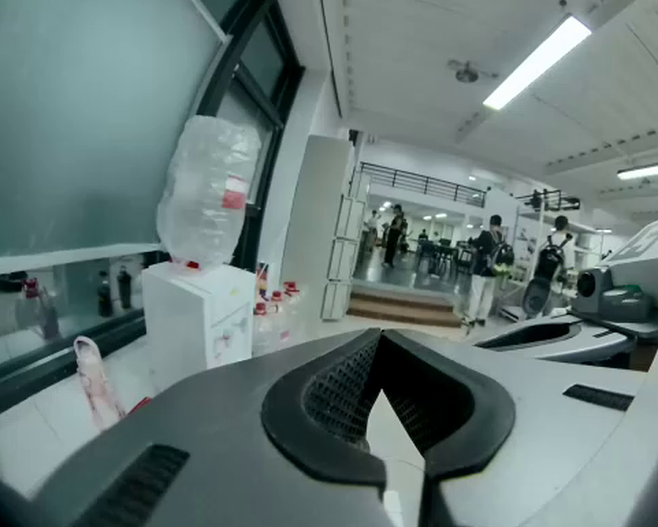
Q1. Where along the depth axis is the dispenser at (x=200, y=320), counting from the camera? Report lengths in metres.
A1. 0.58 meters

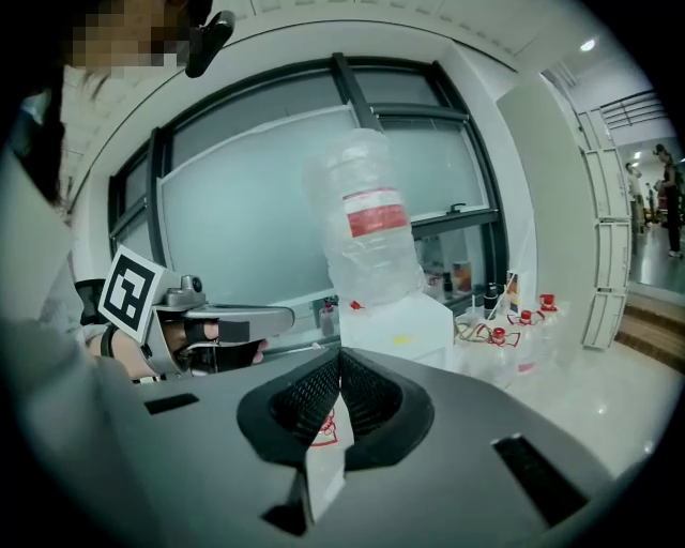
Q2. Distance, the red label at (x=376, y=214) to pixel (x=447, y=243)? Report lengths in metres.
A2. 1.21 meters

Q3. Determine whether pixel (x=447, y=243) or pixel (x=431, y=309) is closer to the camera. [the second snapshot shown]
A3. pixel (x=431, y=309)

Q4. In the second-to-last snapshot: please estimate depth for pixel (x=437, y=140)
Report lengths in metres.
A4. 2.65 meters

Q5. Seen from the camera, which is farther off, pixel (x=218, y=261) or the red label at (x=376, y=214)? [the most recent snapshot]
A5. pixel (x=218, y=261)

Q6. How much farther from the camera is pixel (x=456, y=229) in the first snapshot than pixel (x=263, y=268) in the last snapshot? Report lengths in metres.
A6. 2.59 meters

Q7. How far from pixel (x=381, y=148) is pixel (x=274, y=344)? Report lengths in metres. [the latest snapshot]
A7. 1.38 meters

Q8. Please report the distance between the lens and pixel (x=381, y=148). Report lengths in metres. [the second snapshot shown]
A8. 0.35 meters

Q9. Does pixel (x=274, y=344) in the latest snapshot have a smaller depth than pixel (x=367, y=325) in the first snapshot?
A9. yes

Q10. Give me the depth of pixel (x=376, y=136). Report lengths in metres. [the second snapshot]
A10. 0.34 meters

